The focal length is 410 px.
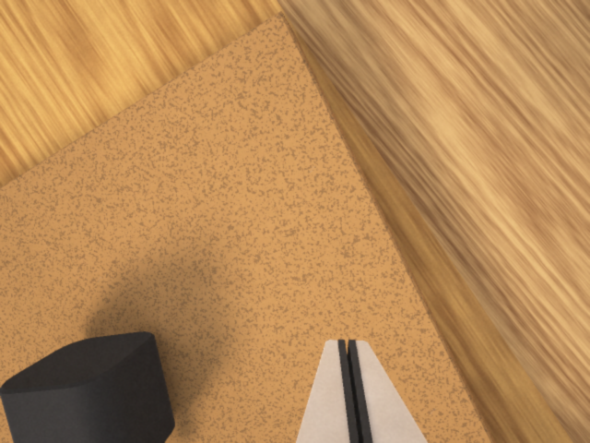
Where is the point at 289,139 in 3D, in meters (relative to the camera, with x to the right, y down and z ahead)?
(-0.002, -0.029, 0.145)

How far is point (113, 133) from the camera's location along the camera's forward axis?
0.157 m

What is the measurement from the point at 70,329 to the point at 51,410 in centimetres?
5.1

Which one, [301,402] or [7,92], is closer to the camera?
[301,402]

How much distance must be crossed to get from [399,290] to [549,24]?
4.41 inches

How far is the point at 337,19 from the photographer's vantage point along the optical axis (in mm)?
164

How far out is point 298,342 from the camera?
0.156 meters

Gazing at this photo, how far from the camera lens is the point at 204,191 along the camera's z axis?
0.505 ft

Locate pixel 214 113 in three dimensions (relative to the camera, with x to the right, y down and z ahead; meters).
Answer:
(-0.029, -0.039, 0.149)

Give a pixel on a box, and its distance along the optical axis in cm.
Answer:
(224,252), 15.6 cm

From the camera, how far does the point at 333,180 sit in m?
0.145

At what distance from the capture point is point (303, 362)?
156mm

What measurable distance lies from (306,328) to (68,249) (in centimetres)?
10.3

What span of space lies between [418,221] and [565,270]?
59 millimetres

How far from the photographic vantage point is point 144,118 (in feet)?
0.506

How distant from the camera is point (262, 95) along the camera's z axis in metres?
0.145

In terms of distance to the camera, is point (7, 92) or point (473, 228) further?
point (7, 92)

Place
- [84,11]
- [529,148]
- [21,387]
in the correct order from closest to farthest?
[21,387], [529,148], [84,11]

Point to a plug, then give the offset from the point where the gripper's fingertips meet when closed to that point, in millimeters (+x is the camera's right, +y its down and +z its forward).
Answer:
(92,394), offset (-76, 22, 24)
